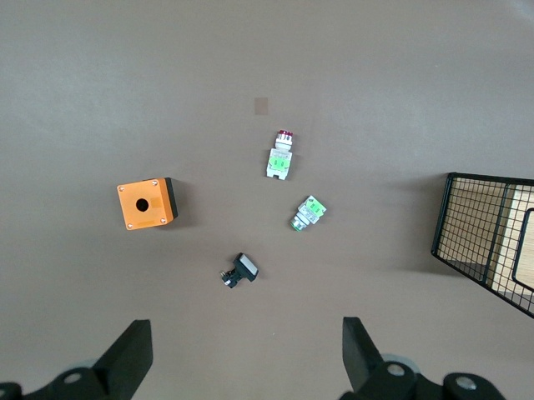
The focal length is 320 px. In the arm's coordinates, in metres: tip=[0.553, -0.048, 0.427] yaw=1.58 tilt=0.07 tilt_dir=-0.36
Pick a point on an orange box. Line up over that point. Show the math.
Orange box: pixel (147, 200)
Spot straight below the gripper: (270, 200)
Offset right in the image: about -0.201 m
Offset up in the image: about 0.014 m
Image right, in the arm's axes = (cos(yaw), sin(yaw)) = (cos(1.58), sin(1.58)) = (-0.009, 1.000)
Image up, in the arm's axes = (-sin(yaw), cos(yaw)) = (-1.000, -0.009)
Move = offset right * image right + offset up * image up = -0.201 * (-0.009, 1.000) + 0.014 * (-1.000, -0.009) = (-0.012, -0.201) m
New position = tip + move = (0.553, -0.048) + (-0.012, -0.201) = (0.541, -0.249) m
Distance to move = sqrt((-0.012)^2 + (-0.201)^2) = 0.201 m
Lined up to begin with (within 0.02 m)? 0.201 >= 0.02, so no
